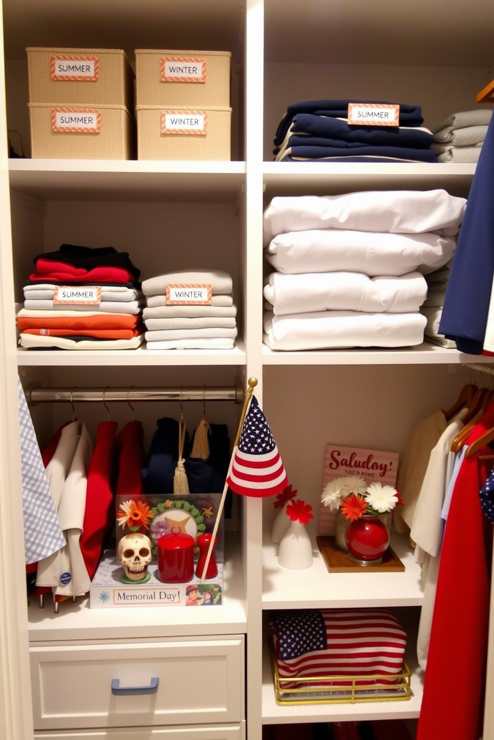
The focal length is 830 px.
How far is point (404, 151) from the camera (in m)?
2.102
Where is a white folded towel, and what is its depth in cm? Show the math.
Location: (367, 213)
Edge pixels: (264, 215), (463, 210)
Apparent span = sqrt((463 - 264)^2 + (215 - 210)^2) = 199 px
Real span: about 49.8 cm
Distance from the camera = focal length * real span / apparent span = 830 * 49.8 / 199 = 207.7 cm
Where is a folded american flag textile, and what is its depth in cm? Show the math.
Location: (336, 646)
Edge pixels: (274, 644), (404, 646)
Apparent span = sqrt((404 - 274)^2 + (646 - 644)^2) = 130 px
Real span: about 35.4 cm
Distance from the camera = focal length * real span / apparent span = 830 * 35.4 / 130 = 226.0 cm
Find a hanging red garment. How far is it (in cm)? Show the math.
Location: (98, 497)
Edge pixels: (91, 579), (107, 421)
Apparent span = sqrt((107 - 91)^2 + (579 - 421)^2) = 159 px
Real span: about 42.1 cm
Distance from the camera = focal length * real span / apparent span = 830 * 42.1 / 159 = 219.8 cm
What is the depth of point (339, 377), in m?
2.557
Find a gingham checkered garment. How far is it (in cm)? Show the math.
Location: (36, 493)
Edge pixels: (19, 379), (44, 556)
Apparent span = sqrt((44 - 19)^2 + (556 - 379)^2) = 179 px
Real span: about 44.5 cm
Distance from the camera = focal length * real span / apparent span = 830 * 44.5 / 179 = 206.3 cm
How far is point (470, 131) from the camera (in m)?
2.104
